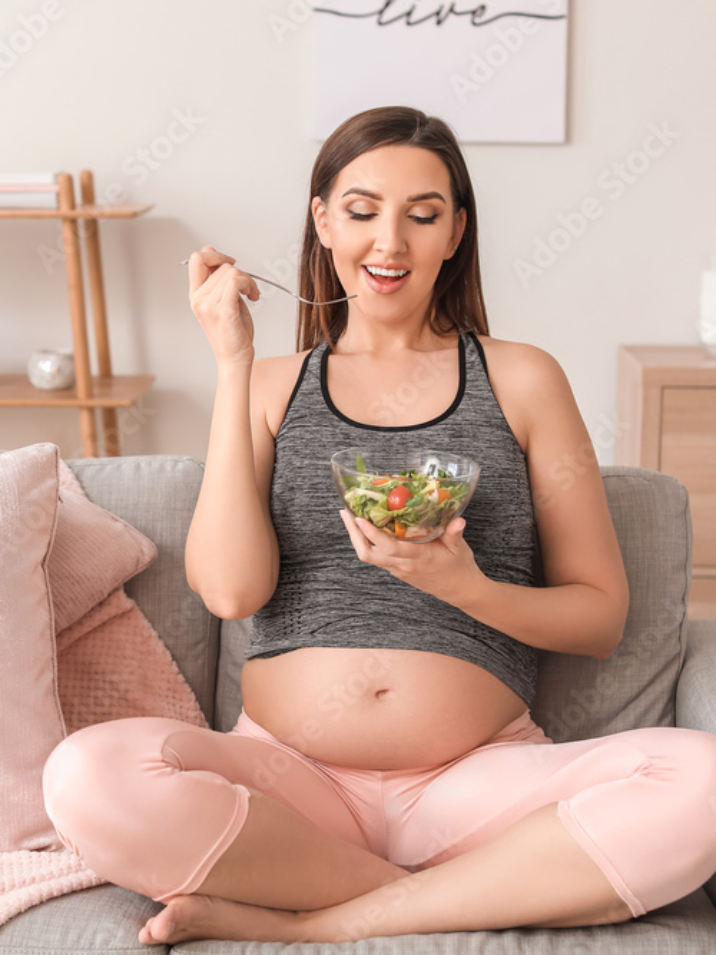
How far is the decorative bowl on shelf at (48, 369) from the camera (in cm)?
281.8
